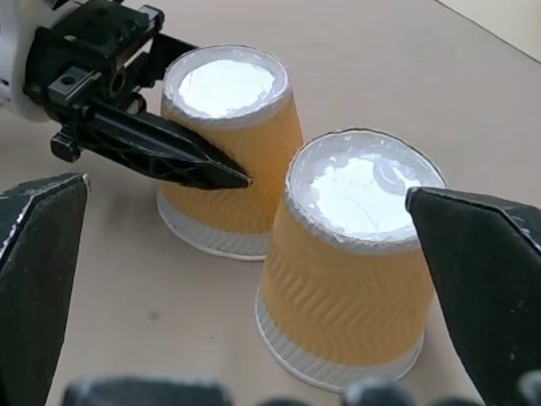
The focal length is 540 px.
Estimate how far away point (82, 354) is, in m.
0.222
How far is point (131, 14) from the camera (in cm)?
25.0
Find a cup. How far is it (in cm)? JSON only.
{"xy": [344, 295], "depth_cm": 17.8}
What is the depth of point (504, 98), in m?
0.327
